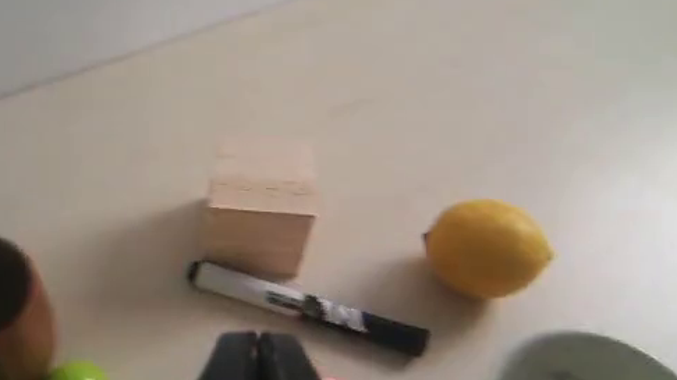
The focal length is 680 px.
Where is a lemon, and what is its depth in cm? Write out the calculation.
Location: (488, 247)
Edge pixels: (447, 208), (524, 286)
Size in the image = sqrt((524 - 447)^2 + (286 - 208)^2) = 110 px
Real size ≈ 6.1 cm
Depth = focal length * real size / size in the image = 680 * 6.1 / 110 = 37.7 cm
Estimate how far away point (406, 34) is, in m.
0.59
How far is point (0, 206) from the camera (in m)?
0.42
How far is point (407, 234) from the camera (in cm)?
44.4
